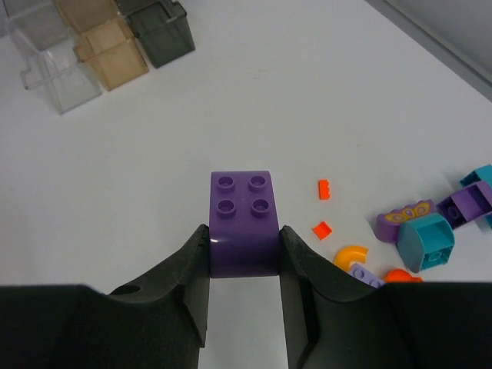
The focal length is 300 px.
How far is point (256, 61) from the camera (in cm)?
46.0
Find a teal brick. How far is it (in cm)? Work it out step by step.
Position in the image: (427, 243)
Edges: (398, 251), (453, 233)
Size in the image = sqrt((453 - 398)^2 + (251 - 233)^2) = 58 px
Actual size: about 5.9 cm
Depth = focal length * actual size / size in the image = 300 * 5.9 / 58 = 30.5 cm
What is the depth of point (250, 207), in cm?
14.3
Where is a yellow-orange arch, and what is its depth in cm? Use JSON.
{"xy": [352, 255], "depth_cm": 32.9}
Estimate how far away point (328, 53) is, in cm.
45.3
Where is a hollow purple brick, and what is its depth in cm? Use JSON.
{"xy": [469, 207], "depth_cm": 29.6}
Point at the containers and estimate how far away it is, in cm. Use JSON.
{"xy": [100, 38], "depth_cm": 48.7}
